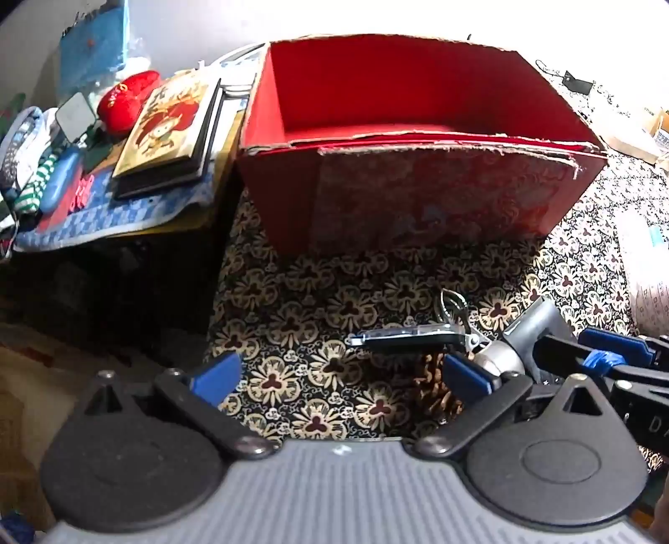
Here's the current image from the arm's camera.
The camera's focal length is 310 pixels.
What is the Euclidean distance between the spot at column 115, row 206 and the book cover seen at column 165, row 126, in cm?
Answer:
About 13 centimetres.
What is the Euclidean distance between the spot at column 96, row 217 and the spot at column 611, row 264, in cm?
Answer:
About 68 centimetres.
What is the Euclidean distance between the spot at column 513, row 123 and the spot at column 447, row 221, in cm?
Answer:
About 19 centimetres.
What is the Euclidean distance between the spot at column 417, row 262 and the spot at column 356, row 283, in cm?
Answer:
About 6 centimetres.
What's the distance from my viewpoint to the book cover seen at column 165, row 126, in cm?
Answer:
Looks like 34 centimetres.
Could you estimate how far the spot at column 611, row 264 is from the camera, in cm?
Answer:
27 centimetres or so.
